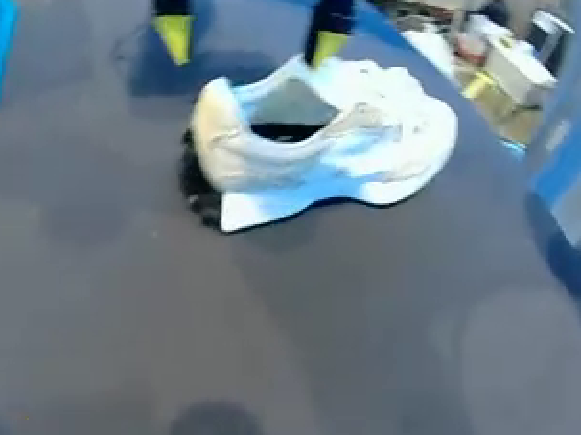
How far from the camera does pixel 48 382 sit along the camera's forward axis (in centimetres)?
24.6

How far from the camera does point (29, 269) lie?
298 millimetres

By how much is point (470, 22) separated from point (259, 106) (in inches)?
99.18

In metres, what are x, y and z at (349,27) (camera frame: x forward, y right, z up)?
(0.256, 0.045, 0.131)

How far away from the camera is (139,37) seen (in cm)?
53.8

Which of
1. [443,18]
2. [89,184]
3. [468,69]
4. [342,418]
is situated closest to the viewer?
[342,418]

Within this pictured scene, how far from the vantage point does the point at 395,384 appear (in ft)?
0.95

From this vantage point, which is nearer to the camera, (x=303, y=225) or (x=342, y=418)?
(x=342, y=418)

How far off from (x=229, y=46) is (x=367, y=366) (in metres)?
0.45

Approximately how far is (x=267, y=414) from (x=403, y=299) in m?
0.15

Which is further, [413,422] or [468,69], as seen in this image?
[468,69]

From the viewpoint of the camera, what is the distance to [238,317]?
0.30 metres

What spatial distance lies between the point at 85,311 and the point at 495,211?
428mm

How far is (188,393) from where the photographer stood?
0.26m

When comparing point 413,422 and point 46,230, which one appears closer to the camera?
point 413,422

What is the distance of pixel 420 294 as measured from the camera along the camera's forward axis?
341 mm

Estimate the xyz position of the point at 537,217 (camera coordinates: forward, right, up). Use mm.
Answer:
(434, 306, 18)

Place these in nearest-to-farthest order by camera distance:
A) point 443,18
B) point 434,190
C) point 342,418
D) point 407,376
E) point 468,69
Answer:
point 342,418
point 407,376
point 434,190
point 468,69
point 443,18

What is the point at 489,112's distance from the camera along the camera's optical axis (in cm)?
198.1

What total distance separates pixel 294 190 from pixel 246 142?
2.71 inches

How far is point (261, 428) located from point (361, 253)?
0.566ft

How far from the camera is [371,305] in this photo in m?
0.33

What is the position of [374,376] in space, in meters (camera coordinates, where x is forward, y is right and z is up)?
(0.292, 0.069, -0.118)
